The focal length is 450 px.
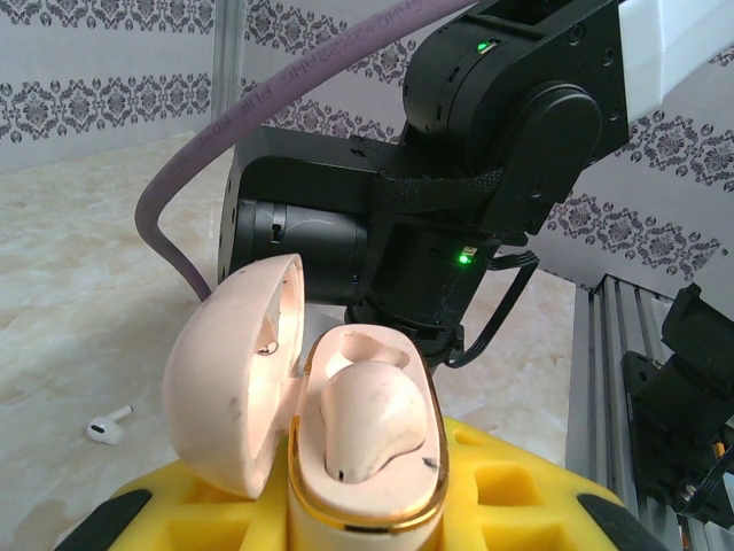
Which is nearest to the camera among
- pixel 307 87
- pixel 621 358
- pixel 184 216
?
pixel 307 87

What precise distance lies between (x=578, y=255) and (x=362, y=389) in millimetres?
726

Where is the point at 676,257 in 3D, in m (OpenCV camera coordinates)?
(0.457, -0.031, 0.644)

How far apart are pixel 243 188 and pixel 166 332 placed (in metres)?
0.273

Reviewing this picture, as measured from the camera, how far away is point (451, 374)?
1.396 feet

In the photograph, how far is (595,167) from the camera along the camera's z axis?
640mm

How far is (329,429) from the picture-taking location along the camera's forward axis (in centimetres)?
6.1

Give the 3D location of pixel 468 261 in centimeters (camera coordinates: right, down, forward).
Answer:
(4.8, -0.8, 19.7)

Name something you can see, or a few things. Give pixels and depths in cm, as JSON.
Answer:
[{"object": "charging case", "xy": [367, 458], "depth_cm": 5.7}]

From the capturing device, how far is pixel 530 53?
0.477 feet

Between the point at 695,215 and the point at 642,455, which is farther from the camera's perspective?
the point at 695,215

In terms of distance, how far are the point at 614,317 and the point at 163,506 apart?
64.1cm

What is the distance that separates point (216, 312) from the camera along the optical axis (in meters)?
0.065

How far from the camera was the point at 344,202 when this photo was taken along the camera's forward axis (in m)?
0.174

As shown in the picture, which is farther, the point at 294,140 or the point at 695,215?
the point at 695,215

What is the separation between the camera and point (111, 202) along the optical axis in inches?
21.86

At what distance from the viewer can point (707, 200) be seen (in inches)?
23.65

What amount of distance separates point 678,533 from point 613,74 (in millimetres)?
350
